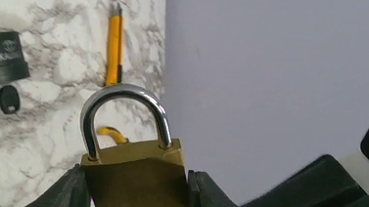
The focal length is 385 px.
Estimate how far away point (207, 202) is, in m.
0.11
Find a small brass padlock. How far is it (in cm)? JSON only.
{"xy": [135, 179], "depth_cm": 14.0}
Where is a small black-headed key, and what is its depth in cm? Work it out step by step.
Location: (9, 98)
Endpoints: (9, 85), (9, 113)
Size in the image = 113 - 85 = 28 px
True size ≈ 2.8 cm
Depth = focal length · true size / size in the image = 385 · 2.8 / 28 = 38.5 cm
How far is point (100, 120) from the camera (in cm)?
59.0
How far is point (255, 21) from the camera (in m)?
0.85
